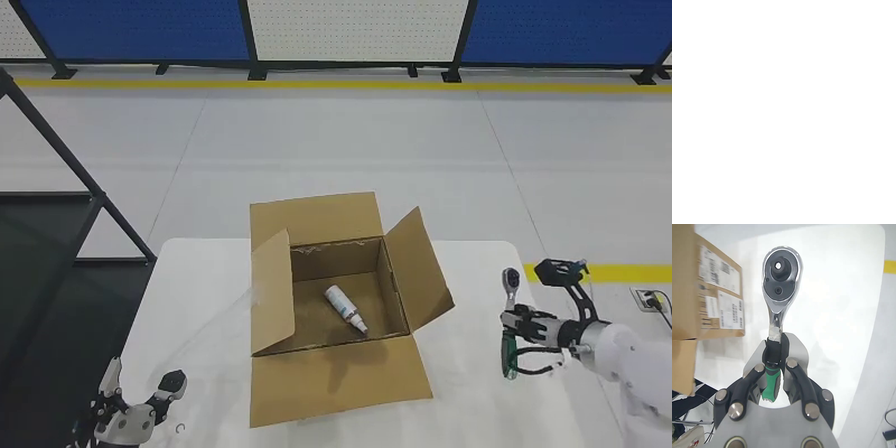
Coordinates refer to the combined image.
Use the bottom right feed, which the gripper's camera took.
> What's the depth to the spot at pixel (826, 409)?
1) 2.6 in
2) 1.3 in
1
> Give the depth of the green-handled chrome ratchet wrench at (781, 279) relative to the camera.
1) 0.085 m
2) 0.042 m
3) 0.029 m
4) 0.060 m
1
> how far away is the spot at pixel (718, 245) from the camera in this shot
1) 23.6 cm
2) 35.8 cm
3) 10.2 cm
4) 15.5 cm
2
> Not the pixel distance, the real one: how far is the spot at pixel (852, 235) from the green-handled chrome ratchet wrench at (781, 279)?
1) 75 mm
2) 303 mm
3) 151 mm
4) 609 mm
2
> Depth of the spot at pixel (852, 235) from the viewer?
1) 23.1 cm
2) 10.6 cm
1
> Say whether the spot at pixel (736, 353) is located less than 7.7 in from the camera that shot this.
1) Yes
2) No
2
